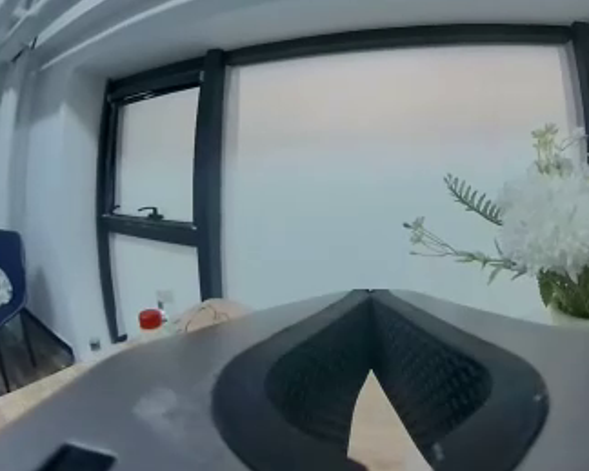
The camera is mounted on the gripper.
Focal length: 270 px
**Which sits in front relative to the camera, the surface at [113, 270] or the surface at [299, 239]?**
surface at [299, 239]

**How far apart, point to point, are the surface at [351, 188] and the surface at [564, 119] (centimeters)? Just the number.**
91.0

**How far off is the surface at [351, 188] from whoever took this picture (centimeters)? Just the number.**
104.3

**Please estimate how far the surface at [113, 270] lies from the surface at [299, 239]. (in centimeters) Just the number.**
127.5

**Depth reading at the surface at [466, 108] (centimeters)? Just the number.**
81.1

